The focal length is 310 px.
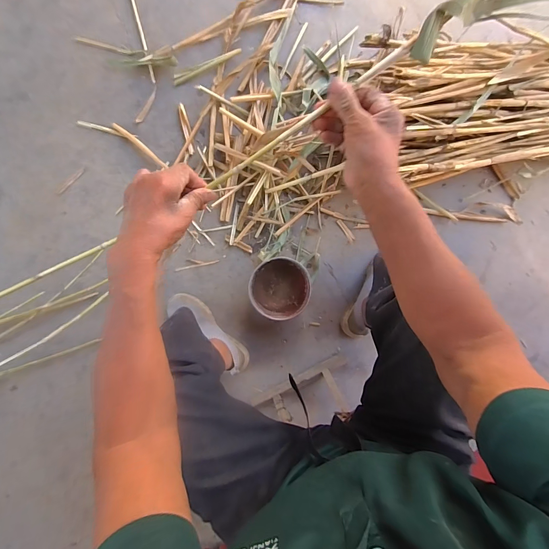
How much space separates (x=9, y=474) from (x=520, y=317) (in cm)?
158.7

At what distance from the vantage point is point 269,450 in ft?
1.583

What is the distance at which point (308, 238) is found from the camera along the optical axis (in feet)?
2.909

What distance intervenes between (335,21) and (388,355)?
35.28 inches

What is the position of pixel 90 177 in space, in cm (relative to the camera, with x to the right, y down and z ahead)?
(-49.6, -26.2, 84.1)

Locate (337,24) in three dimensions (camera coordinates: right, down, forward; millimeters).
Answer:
(174, -686, 855)

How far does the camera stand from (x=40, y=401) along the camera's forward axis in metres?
0.876

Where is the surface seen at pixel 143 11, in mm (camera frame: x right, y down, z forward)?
(-339, -683, 808)

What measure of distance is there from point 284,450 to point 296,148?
68.3 cm

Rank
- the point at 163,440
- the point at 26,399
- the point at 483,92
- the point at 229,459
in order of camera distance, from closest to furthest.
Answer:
the point at 163,440
the point at 229,459
the point at 483,92
the point at 26,399

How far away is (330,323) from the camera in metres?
0.903

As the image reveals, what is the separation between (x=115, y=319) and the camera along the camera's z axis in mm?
334

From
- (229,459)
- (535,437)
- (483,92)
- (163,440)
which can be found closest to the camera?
(535,437)

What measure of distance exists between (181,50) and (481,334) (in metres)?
0.941

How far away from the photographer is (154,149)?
83.8 cm

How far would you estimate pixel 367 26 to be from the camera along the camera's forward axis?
863mm

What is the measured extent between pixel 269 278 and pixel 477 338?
57.3cm

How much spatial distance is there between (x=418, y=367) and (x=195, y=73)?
871 mm

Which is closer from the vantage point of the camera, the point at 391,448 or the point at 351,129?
the point at 351,129

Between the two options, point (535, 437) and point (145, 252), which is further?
point (145, 252)

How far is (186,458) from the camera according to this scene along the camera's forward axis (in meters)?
0.403

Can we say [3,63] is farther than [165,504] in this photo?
Yes

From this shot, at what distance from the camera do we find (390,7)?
36.65 inches
